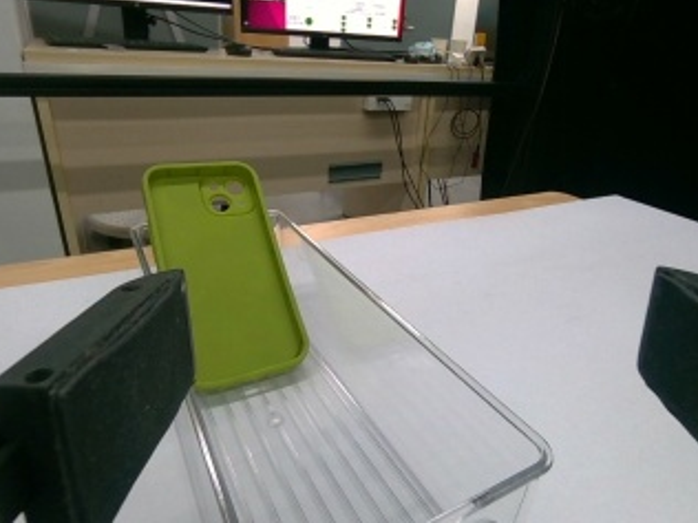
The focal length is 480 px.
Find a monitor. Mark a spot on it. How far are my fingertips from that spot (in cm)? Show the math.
Where the fingertips would meet: at (404, 289), depth ≈ 11.4 cm
Monitor: at (319, 16), depth ≈ 171.1 cm
Forward = object depth - fingertip depth = 171.1 - 11.4 = 159.7 cm
Right of the fingertips ≈ -16.9 cm
Down from the fingertips ≈ -87.3 cm
Total distance = sqrt(forward^2 + right^2 + down^2) = sqrt(159.7^2 + (-16.9)^2 + (-87.3)^2) = 182.8 cm
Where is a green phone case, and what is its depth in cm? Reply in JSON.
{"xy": [215, 241], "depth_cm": 31.1}
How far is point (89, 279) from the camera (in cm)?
39.3
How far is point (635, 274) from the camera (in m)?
0.457
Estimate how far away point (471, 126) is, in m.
1.858
